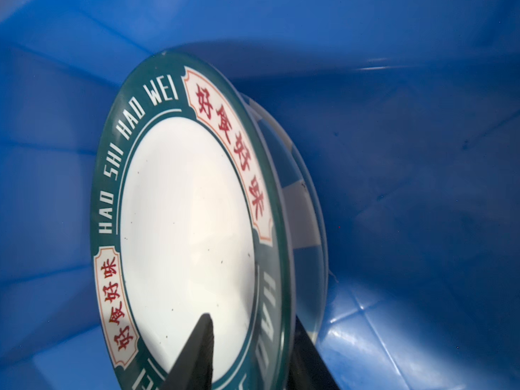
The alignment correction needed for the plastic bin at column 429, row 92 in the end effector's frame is 7.8 cm to the right and 7.7 cm up.
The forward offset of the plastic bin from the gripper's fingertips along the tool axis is 4.4 cm.
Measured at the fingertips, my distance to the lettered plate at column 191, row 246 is 6.1 cm.
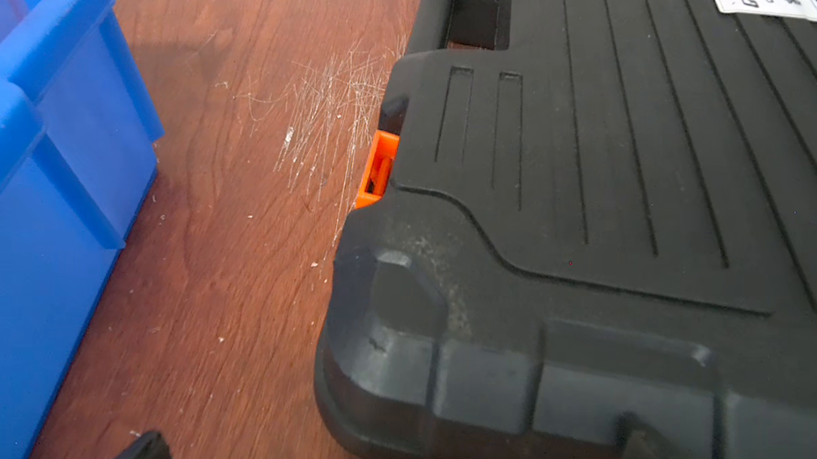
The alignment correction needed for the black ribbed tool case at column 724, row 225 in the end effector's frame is 8.9 cm to the right and 2.7 cm up.
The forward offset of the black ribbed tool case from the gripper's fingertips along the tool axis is 4.1 cm.
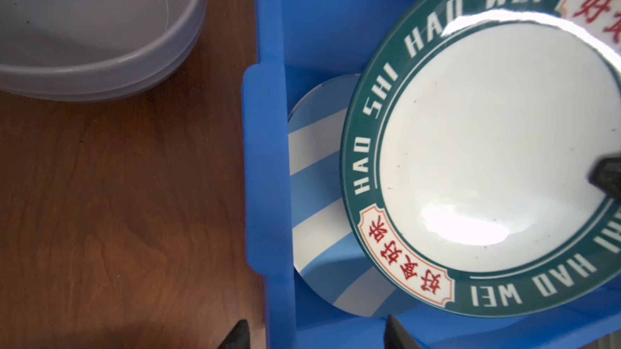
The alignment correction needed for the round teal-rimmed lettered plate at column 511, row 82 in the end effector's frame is 11.8 cm to the right and 8.0 cm up.
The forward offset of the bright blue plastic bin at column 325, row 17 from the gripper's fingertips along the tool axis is 14.0 cm.
